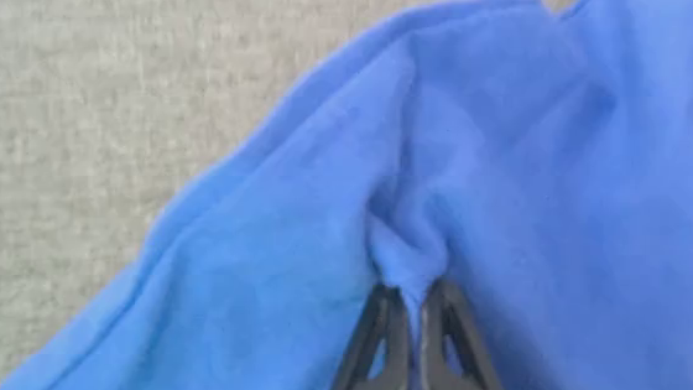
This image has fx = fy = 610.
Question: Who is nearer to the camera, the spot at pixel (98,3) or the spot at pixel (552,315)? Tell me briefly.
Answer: The spot at pixel (552,315), by the look of it.

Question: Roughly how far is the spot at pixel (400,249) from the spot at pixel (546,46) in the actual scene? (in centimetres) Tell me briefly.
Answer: Looks like 5.9 centimeters.

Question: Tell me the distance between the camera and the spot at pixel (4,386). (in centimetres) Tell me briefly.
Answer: Roughly 11.6 centimeters from the viewpoint.

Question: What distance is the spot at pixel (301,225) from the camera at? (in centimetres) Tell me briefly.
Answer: 11.0 centimeters or so.

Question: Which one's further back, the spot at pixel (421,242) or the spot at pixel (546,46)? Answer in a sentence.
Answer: That would be the spot at pixel (546,46).

